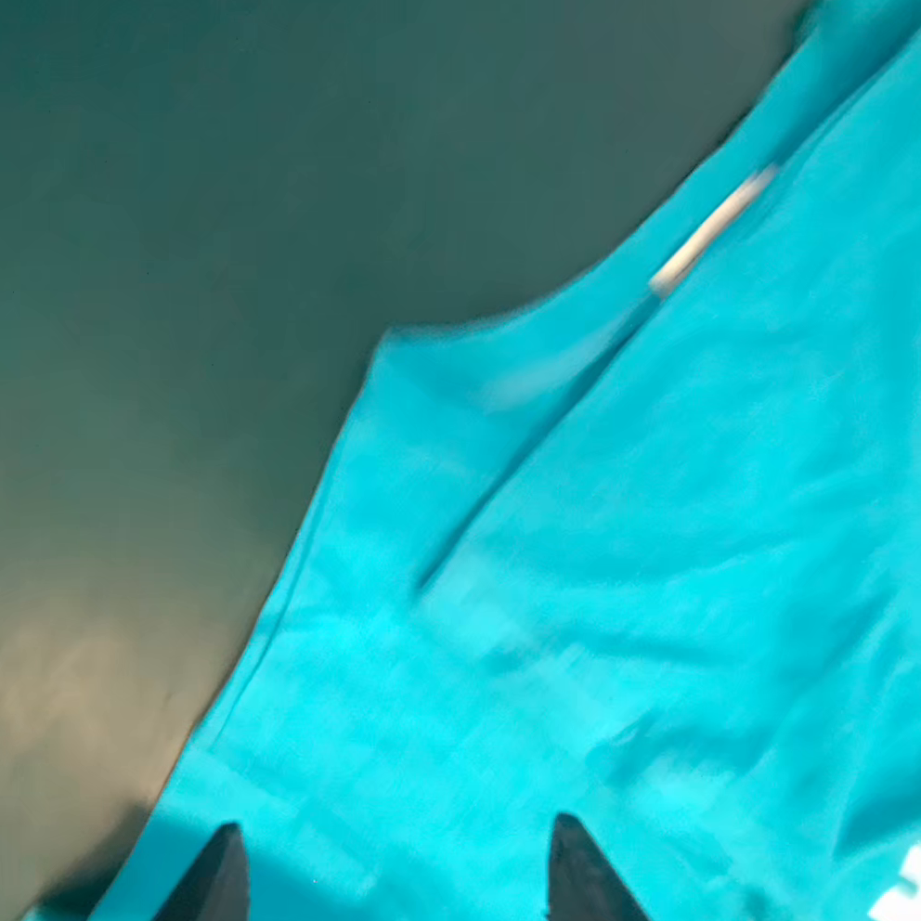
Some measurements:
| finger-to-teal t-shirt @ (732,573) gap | 0.145 metres |
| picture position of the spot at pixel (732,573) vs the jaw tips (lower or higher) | higher |
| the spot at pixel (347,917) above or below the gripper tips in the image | below |
